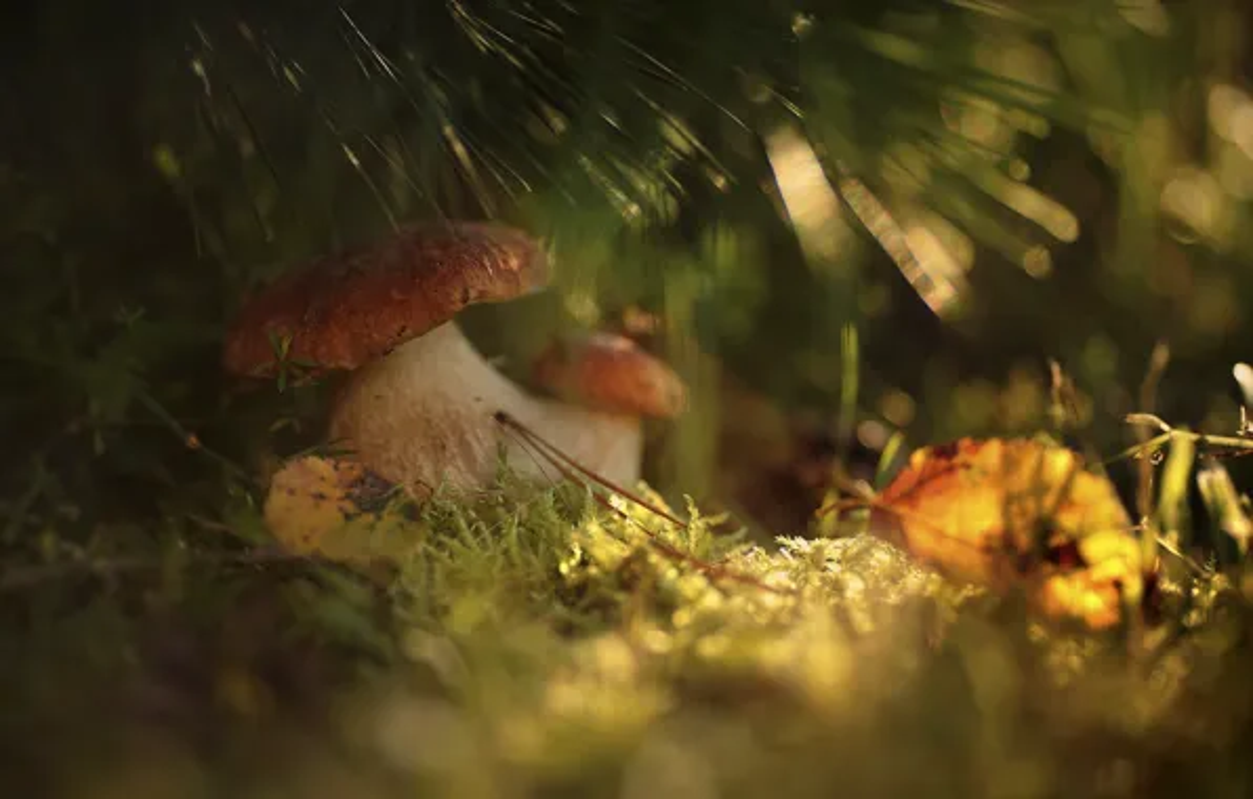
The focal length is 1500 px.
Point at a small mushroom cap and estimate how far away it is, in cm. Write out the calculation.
Pixel: (383, 295)
Edge pixels: (223, 358), (539, 244)
Size in pixels = √((539 - 223)² + (358 - 244)²) = 336 px
Physical size ≈ 8.0 cm
Depth = focal length × physical size / size in pixels = 1500 × 8.0 / 336 = 35.7 cm
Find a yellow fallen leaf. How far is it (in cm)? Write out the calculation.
Pixel: (1018, 524)
Edge pixels: (894, 480), (1144, 572)
Size in pixels = √((1144 - 894)² + (572 - 480)²) = 266 px
Physical size ≈ 5.8 cm
Depth = focal length × physical size / size in pixels = 1500 × 5.8 / 266 = 32.7 cm
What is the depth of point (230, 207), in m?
0.41
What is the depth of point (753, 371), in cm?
49.1
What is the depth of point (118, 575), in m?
0.29
